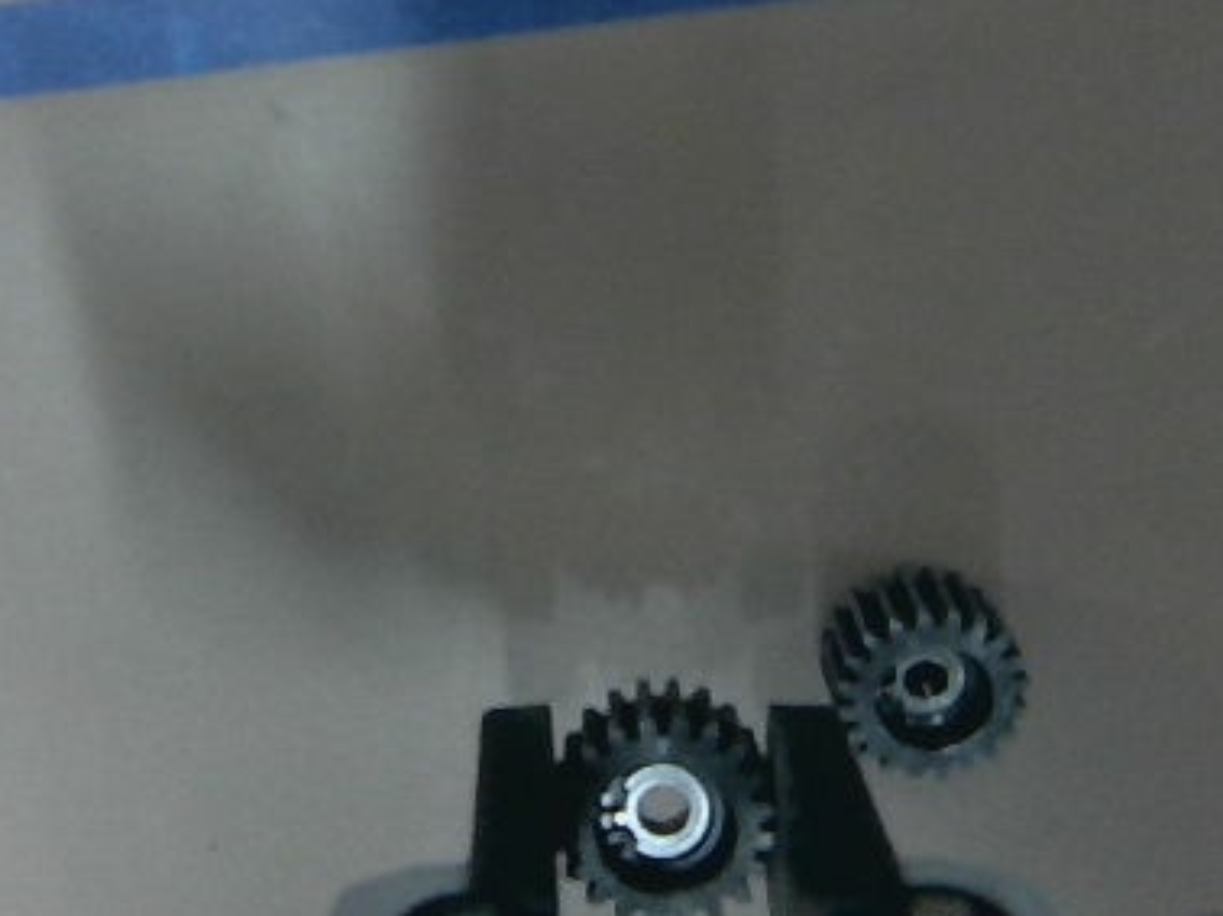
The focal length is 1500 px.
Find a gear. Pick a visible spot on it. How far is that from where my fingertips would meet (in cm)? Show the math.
Where the fingertips would meet: pixel (658, 800), depth ≈ 16.0 cm
Gear: pixel (926, 674), depth ≈ 17.2 cm
Ahead = object depth - fingertip depth = 17.2 - 16.0 = 1.2 cm
Right of the fingertips ≈ 3.2 cm
Down from the fingertips ≈ -1.0 cm
Straight-line distance = sqrt(ahead^2 + right^2 + down^2) = sqrt(1.2^2 + 3.2^2 + (-1.0)^2) = 3.6 cm
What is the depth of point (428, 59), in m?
0.158
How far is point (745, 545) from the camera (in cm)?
17.4
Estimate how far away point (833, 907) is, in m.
0.115
